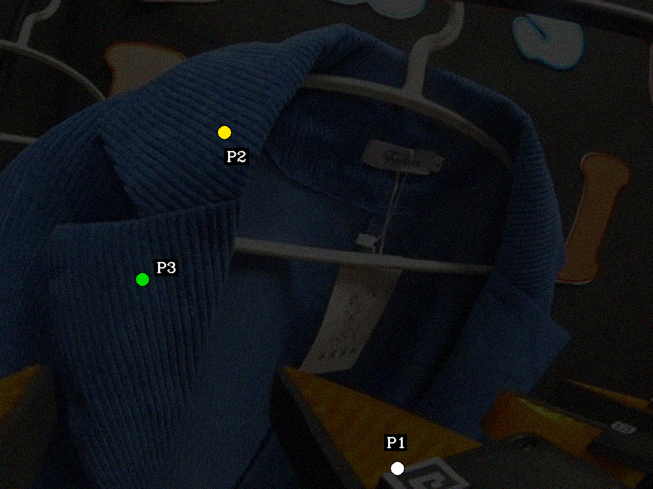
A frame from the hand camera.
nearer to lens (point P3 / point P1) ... point P1
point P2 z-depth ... 14.7 cm
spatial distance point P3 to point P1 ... 10.6 cm
